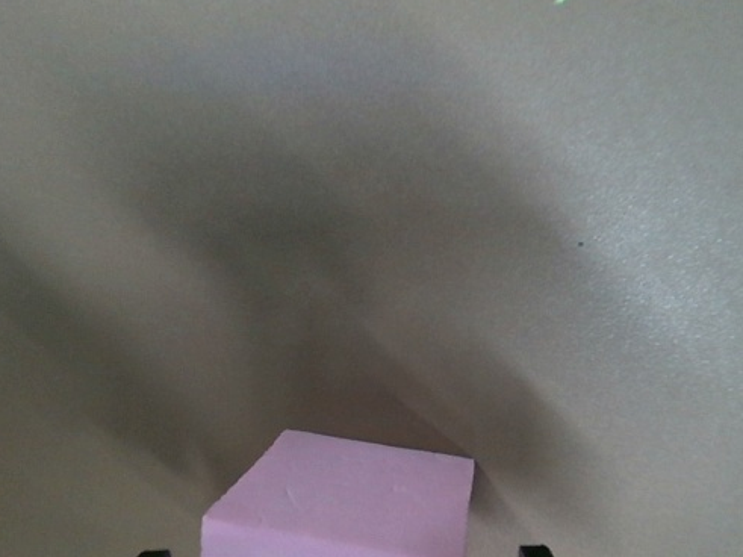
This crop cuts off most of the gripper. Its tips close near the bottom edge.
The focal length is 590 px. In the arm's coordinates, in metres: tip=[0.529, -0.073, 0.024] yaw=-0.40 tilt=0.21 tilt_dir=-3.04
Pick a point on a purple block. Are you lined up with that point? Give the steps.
Purple block: pixel (333, 547)
Where the gripper would land: (347, 554)
Gap right in the image ≈ 0.005 m, after correcting for the viewing angle (in raw pixels, the point is left of the landing spot)
Gap up in the image ≈ 0.023 m
Image right, in the arm's axes = (cos(yaw), sin(yaw)) = (cos(-0.40), sin(-0.40)) = (0.921, -0.389)
Image up, in the arm's axes = (-sin(yaw), cos(yaw)) = (0.389, 0.921)
Move = gap right · image right + gap up · image up = 0.005 · (0.921, -0.389) + 0.023 · (0.389, 0.921) = (0.014, 0.019) m
New position = tip + move = (0.529, -0.073) + (0.014, 0.019) = (0.543, -0.054) m
Distance to move = √(0.014² + 0.019²) = 0.024 m
Lined up (within 0.02 m)? 0.024 ≥ 0.02, so no
